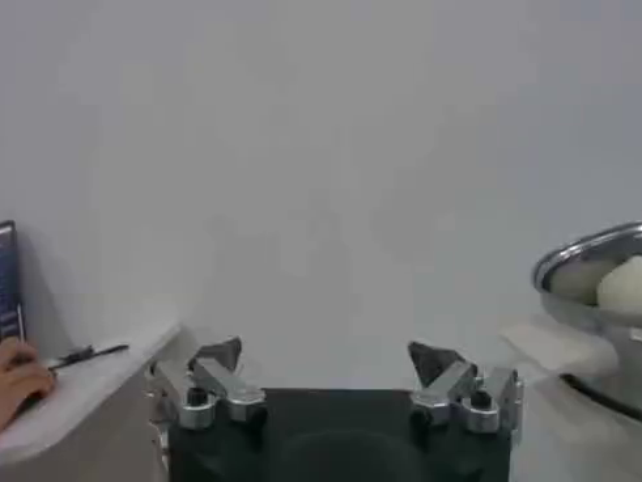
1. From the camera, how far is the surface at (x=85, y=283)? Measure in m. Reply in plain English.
0.750 m, roughly.
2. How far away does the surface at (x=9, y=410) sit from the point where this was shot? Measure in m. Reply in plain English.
Its depth is about 0.452 m.
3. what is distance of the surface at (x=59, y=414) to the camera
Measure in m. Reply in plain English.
0.439 m or so.
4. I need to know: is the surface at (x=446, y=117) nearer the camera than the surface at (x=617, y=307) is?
No
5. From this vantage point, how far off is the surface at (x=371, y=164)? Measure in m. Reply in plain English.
About 0.680 m.
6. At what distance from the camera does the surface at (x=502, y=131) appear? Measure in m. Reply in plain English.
Its depth is about 0.654 m.
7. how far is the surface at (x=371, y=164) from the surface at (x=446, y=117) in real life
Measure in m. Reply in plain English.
About 0.131 m.
